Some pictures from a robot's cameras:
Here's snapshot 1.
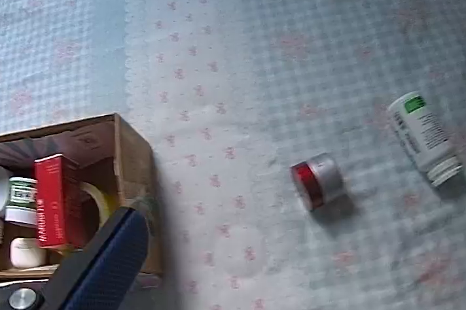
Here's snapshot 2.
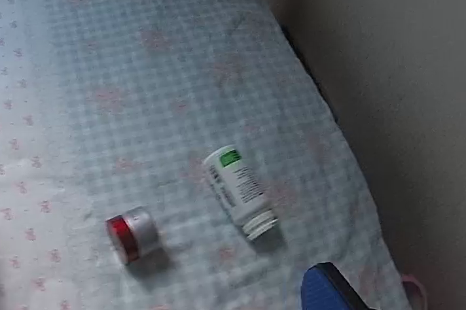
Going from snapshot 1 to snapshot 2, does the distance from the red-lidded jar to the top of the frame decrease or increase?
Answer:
Increase
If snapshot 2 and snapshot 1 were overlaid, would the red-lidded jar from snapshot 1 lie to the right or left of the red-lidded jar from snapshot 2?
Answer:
Right
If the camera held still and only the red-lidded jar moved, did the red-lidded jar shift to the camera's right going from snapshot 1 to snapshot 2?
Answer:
No
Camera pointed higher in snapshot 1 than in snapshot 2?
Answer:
No
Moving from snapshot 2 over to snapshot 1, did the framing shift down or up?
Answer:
Down
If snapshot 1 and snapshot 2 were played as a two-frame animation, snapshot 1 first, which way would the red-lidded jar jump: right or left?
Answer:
Left
